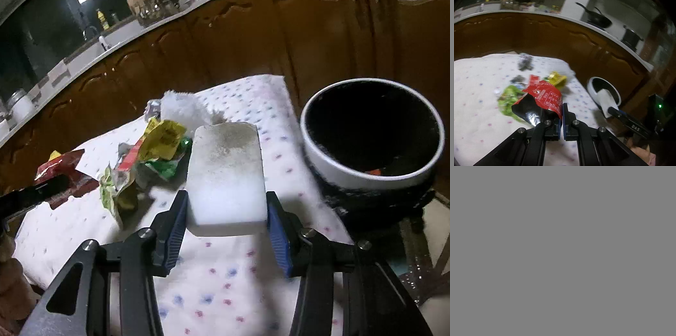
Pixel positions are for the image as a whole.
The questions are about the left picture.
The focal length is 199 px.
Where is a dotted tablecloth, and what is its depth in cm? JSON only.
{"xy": [221, 287], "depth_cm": 14.6}
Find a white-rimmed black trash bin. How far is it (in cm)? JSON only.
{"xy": [372, 136], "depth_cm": 28.2}
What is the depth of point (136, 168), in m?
0.271
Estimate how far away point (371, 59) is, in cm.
43.5
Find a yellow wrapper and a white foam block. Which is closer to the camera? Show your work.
Yellow wrapper: pixel (164, 138), depth ≈ 25.1 cm
White foam block: pixel (225, 168), depth ≈ 12.5 cm
Comparison: 12.5 < 25.1
Closer to the camera: white foam block
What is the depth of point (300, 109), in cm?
92.9
